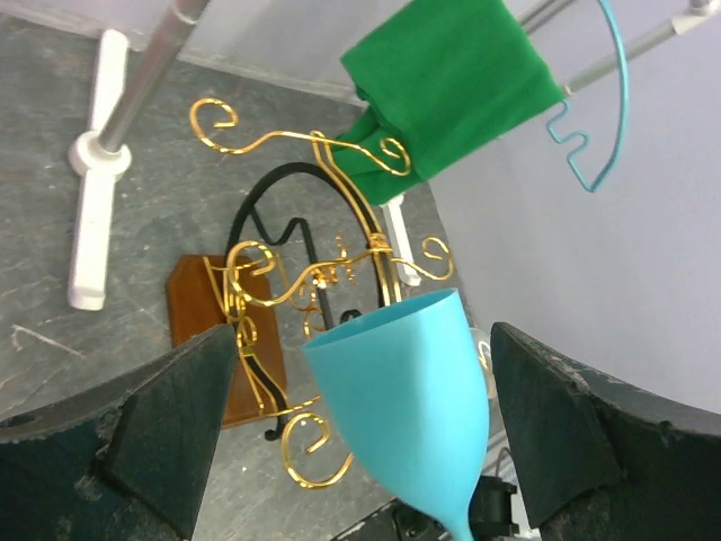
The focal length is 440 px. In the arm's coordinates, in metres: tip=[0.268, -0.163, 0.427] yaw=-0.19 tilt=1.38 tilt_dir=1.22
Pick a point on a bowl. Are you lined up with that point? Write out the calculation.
Bowl: pixel (406, 395)
Where the gripper would land, going straight down: (98, 428)
Gap right in the picture ≈ 0.046 m
Gap up in the picture ≈ -0.015 m (measured parallel to the ground, though from here the point appears above the landing spot)
Picture right, in the arm's axes = (cos(yaw), sin(yaw)) = (cos(-0.19), sin(-0.19)) = (0.982, -0.189)
Picture up, in the arm's axes = (-sin(yaw), cos(yaw)) = (0.189, 0.982)
Move = gap right × picture right + gap up × picture up = 0.046 × (0.982, -0.189) + (-0.015) × (0.189, 0.982) = (0.042, -0.023) m
Goal = tip + move = (0.268, -0.163) + (0.042, -0.023) = (0.310, -0.186) m
Distance to move = √(0.042² + (-0.023)²) = 0.048 m
Lined up (within 0.02 m)? 0.048 ≥ 0.02, so no
